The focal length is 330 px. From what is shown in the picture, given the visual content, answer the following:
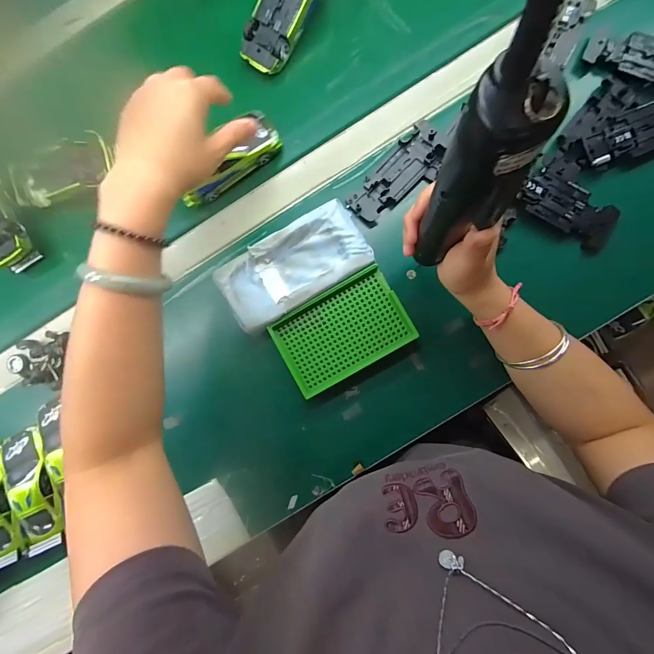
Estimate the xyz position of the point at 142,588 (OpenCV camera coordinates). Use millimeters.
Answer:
(-111, 157, 194)

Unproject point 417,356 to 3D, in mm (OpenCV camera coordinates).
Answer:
(101, 33, 364)

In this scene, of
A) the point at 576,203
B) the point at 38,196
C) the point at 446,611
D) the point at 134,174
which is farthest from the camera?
the point at 38,196

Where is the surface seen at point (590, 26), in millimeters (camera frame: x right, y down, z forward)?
(288, -328, 359)

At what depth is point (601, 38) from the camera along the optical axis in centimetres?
35.8

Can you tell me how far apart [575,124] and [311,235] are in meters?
0.310

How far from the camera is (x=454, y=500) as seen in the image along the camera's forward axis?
24.0 cm

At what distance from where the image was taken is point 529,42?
0.118 meters

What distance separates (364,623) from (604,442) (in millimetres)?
272

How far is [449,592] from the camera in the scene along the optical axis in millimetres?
193

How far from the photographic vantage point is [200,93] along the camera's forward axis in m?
0.251

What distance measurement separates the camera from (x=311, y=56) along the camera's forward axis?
39.9 cm

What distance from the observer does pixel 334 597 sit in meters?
0.195

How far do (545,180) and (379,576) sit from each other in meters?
0.399

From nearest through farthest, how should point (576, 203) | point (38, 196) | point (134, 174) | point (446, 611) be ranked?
1. point (446, 611)
2. point (134, 174)
3. point (576, 203)
4. point (38, 196)

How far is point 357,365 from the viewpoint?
35.6 cm

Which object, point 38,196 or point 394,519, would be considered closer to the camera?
point 394,519

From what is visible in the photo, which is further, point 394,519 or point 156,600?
point 394,519

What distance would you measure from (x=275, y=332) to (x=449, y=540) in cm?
24.1

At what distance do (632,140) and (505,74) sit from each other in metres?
0.340

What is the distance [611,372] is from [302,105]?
437mm

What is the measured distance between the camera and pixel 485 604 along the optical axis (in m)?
0.184

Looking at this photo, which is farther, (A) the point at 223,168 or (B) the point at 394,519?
(A) the point at 223,168
